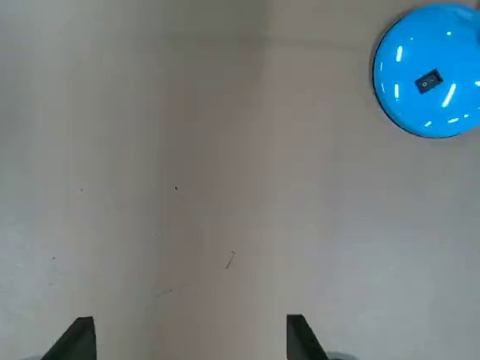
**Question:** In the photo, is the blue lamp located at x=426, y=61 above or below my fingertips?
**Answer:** Above.

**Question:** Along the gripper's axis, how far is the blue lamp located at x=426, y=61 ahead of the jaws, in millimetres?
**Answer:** About 190 mm.

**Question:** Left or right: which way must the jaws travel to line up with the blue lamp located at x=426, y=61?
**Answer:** Right.

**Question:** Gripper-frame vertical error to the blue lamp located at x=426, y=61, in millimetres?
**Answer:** Up by 176 mm.

